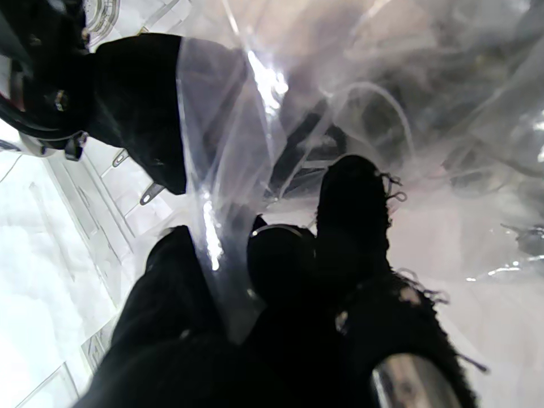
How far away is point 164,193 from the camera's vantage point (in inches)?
24.99

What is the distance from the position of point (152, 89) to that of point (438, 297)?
491 millimetres

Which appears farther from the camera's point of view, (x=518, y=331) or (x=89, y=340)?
(x=89, y=340)

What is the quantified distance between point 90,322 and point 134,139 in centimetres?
62.9

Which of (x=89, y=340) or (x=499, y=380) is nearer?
(x=499, y=380)

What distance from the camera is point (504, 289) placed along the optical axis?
0.438 metres

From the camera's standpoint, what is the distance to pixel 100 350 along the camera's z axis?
1.922 ft

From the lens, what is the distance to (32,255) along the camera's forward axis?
0.691 meters

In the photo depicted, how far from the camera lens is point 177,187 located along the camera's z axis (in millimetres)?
120

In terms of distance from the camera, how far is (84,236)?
2.186ft

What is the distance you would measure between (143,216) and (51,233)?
0.767 ft

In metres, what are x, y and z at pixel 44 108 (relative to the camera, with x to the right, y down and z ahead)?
(-0.095, -0.040, 0.133)

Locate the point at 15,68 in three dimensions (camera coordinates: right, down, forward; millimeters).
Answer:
(-94, -50, 117)

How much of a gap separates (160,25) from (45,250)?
22.65 inches

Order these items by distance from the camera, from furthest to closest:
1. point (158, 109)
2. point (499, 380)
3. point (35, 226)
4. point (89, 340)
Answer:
1. point (35, 226)
2. point (89, 340)
3. point (499, 380)
4. point (158, 109)

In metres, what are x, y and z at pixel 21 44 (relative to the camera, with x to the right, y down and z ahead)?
(-0.082, -0.052, 0.104)

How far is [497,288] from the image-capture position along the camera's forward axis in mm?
441

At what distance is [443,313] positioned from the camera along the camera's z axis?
0.450 m

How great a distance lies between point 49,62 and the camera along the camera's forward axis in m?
0.124

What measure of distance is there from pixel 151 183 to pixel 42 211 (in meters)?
0.286

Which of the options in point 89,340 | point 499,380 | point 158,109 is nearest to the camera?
point 158,109

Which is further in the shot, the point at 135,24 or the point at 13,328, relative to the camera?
the point at 135,24

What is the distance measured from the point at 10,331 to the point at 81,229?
0.837 ft
